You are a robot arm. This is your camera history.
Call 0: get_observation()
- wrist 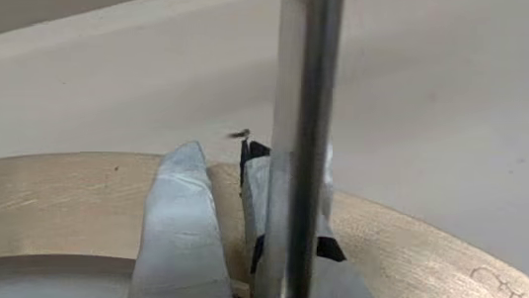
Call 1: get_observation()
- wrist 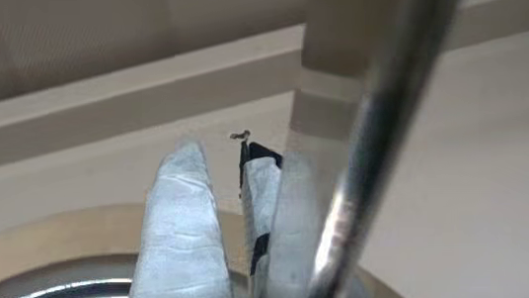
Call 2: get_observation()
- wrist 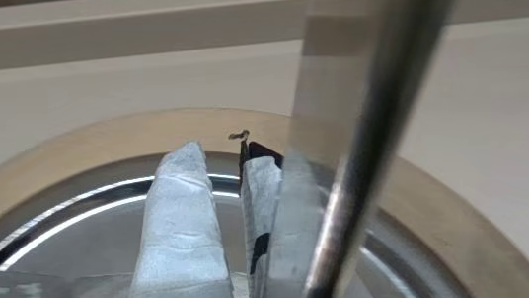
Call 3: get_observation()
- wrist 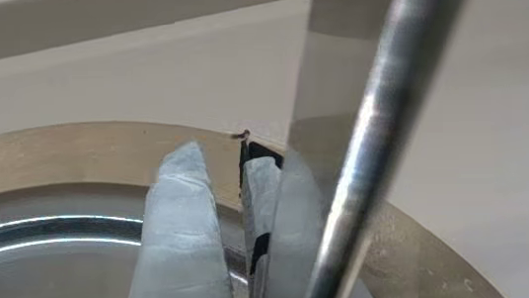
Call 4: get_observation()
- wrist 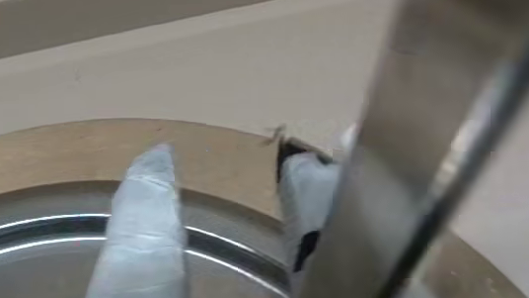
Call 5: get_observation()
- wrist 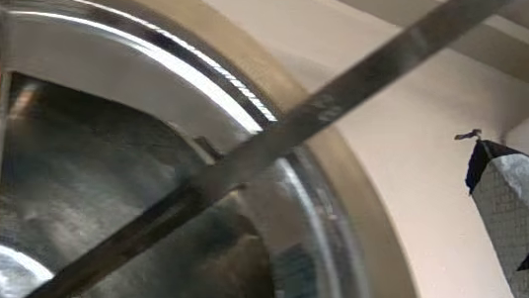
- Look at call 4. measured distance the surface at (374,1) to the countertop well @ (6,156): 14.4 centimetres
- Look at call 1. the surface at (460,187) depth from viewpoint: 28.6 centimetres
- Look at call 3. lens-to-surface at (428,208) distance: 21.0 centimetres
